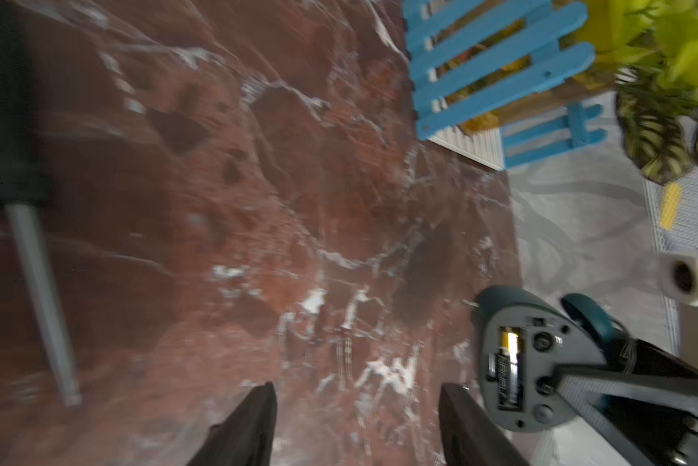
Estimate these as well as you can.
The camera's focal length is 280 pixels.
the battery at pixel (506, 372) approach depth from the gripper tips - 73 mm
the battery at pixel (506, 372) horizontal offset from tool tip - right: 104 mm
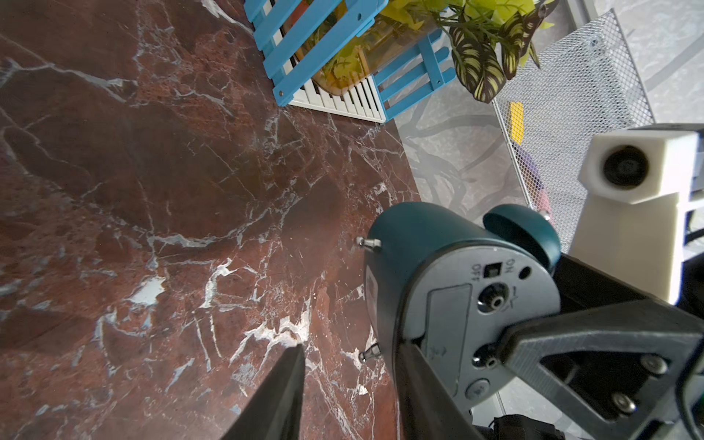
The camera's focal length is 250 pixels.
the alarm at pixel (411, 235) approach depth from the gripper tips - 28 mm
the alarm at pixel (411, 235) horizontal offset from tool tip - right: 26 mm
